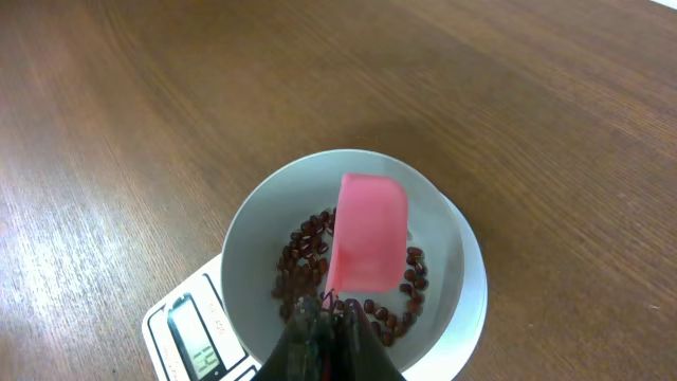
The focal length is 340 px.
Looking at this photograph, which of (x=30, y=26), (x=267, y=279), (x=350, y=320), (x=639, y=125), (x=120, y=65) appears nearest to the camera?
(x=350, y=320)

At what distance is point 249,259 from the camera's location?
0.624 feet

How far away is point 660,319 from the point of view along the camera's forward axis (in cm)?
20.4

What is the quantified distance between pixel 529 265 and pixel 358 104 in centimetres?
19.5

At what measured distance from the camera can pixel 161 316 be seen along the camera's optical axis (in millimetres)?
241

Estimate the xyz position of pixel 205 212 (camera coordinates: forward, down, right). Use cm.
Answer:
(29.6, 1.9, -11.2)

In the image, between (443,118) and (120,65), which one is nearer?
(443,118)

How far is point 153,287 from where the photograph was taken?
0.891ft

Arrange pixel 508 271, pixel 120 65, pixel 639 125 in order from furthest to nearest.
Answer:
pixel 120 65
pixel 639 125
pixel 508 271

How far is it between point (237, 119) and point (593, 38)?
34.3 centimetres

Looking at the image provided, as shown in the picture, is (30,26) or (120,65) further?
(30,26)

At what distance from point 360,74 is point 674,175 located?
0.853 ft

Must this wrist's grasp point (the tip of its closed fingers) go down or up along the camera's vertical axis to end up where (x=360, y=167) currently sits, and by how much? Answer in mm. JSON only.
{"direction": "up", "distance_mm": 48}

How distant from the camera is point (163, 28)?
1.450ft

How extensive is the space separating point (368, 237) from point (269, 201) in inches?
4.12

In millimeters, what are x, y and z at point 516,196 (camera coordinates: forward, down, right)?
(255, 5, 135)

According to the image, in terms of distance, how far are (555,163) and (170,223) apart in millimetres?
318

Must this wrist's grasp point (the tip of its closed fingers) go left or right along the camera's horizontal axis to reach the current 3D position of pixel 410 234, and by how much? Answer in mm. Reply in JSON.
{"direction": "right", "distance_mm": 45}

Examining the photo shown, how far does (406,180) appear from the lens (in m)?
0.188

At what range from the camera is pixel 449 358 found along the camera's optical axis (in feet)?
0.595

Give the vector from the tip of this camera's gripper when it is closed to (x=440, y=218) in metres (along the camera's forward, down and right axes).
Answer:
(0.080, -0.020, 0.054)

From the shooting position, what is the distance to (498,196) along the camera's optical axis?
0.257 m

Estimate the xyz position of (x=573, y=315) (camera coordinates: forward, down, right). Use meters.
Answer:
(0.212, 0.079, 0.149)

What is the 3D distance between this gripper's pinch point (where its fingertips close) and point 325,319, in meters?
0.017

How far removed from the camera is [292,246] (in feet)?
0.708

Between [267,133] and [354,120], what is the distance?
0.275 feet
